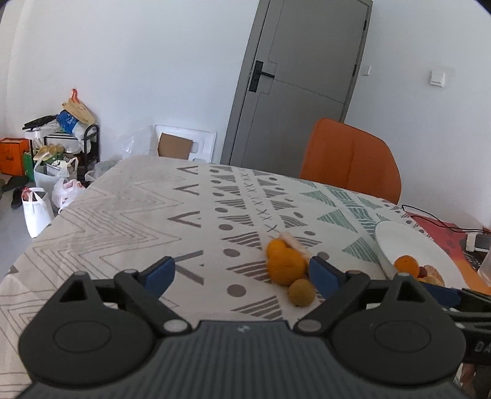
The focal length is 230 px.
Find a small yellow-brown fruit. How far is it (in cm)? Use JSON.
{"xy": [300, 291], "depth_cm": 19.8}
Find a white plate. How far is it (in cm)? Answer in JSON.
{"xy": [396, 238], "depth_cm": 33.0}
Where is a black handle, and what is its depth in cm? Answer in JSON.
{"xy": [258, 68], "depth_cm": 138.2}
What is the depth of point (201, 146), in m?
1.605
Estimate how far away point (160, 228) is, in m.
0.255
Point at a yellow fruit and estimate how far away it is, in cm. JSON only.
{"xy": [285, 265], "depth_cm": 21.6}
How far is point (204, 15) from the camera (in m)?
1.150
